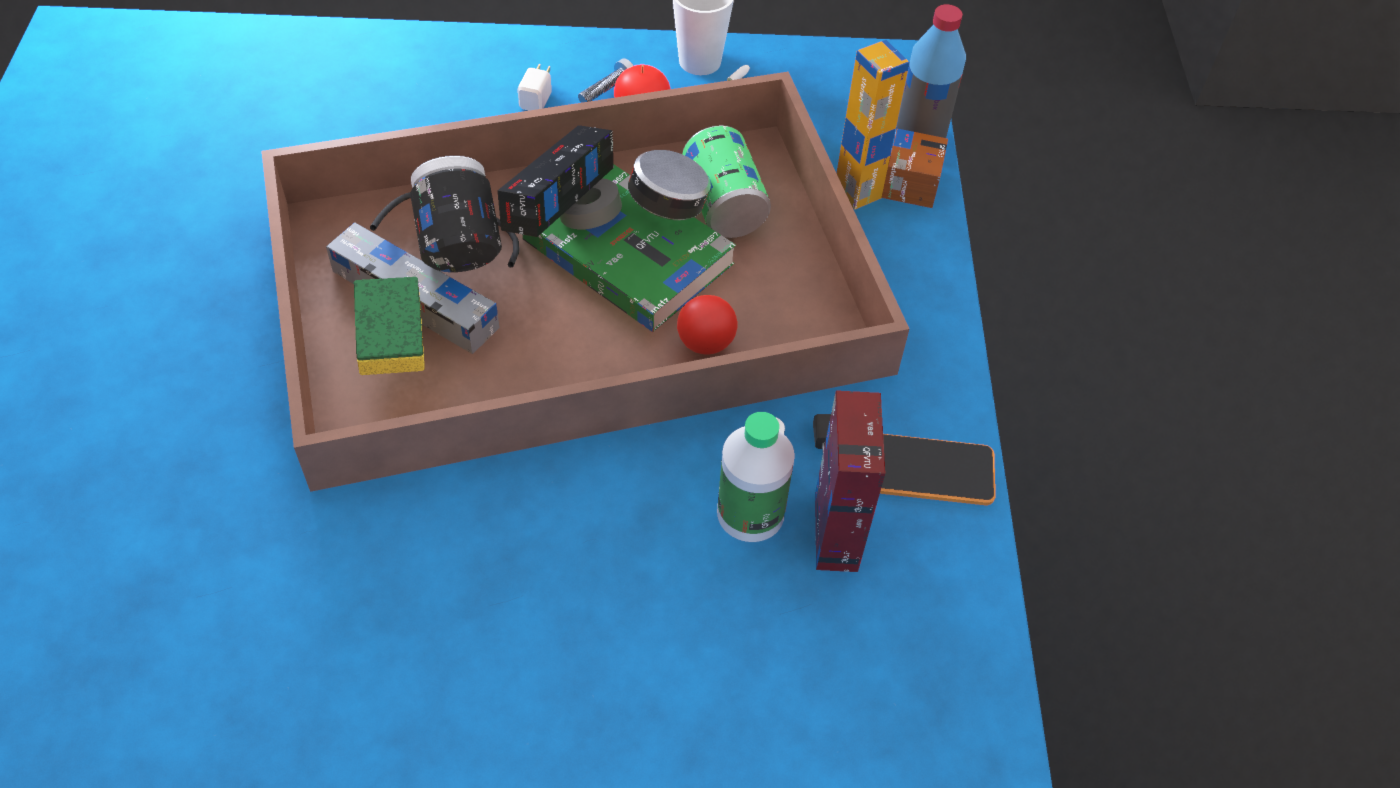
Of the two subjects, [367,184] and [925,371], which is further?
[367,184]

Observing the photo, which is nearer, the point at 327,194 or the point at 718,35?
the point at 327,194

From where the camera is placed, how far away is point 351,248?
54.44 inches

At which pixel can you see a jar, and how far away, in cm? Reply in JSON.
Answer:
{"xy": [454, 214], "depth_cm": 132.0}

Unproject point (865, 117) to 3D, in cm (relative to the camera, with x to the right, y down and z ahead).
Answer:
(17.7, -29.6, 140.6)

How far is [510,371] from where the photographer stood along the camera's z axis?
52.97 inches

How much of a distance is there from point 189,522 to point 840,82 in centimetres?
92.5

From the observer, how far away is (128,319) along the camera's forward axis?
137.0 cm

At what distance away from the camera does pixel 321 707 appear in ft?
3.69

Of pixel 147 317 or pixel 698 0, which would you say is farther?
pixel 698 0

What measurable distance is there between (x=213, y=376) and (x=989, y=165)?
5.138 feet

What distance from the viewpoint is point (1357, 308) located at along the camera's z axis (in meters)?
2.26

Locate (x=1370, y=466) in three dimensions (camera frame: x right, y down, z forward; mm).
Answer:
(1054, 114, 2061)

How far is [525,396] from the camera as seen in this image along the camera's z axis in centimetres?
123.8

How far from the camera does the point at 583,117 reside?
149.0 cm

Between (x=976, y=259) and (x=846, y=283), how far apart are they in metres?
0.92

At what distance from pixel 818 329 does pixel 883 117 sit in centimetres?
23.9

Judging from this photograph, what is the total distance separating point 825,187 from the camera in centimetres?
144.4
